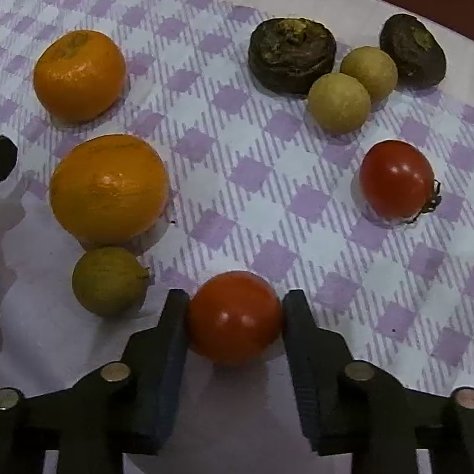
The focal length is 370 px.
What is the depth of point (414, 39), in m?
0.140
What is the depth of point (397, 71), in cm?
14.2
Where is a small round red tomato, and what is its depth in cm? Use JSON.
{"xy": [235, 312], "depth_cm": 10.2}
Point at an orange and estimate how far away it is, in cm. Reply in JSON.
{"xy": [80, 73], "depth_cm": 13.5}
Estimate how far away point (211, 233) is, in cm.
13.9
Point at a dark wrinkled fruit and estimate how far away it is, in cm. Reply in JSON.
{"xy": [407, 40], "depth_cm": 14.0}
